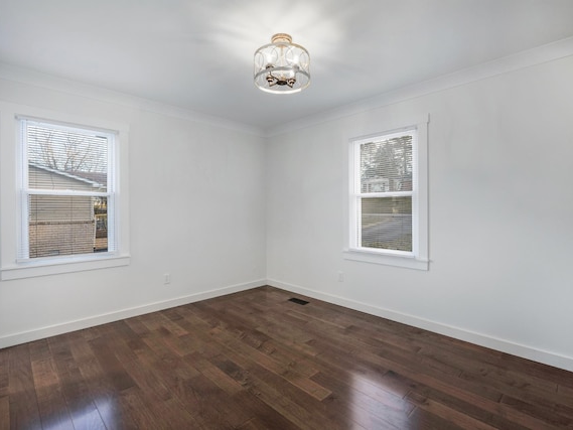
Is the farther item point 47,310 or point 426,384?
point 47,310

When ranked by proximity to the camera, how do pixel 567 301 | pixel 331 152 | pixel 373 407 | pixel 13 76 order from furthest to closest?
1. pixel 331 152
2. pixel 13 76
3. pixel 567 301
4. pixel 373 407

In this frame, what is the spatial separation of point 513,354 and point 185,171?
165 inches

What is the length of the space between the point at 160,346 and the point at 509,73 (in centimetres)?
413

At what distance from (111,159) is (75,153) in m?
0.35

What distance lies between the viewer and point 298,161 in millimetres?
4669

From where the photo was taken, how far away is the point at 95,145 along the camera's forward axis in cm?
354

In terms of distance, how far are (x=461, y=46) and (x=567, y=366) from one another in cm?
278

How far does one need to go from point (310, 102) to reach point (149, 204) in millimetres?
2414

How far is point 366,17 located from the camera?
2.14 metres

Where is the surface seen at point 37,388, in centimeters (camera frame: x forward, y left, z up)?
(230, 185, -129)

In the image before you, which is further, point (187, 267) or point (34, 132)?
point (187, 267)

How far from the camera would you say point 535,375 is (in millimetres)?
2396

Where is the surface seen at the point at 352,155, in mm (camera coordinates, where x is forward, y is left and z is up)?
(3996, -878, 784)

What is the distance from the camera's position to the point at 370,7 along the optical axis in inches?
80.3

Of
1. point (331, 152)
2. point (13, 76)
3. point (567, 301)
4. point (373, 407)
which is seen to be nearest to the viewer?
point (373, 407)

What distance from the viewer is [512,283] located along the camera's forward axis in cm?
273

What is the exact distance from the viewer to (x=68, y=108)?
10.7ft

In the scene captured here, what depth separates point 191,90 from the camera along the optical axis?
3.47 m

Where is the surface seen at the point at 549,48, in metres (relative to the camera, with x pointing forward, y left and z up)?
(2.50, -2.19, 1.39)

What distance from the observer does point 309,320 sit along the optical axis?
3587 millimetres

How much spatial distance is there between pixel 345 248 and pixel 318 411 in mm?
2299

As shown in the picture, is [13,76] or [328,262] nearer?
[13,76]
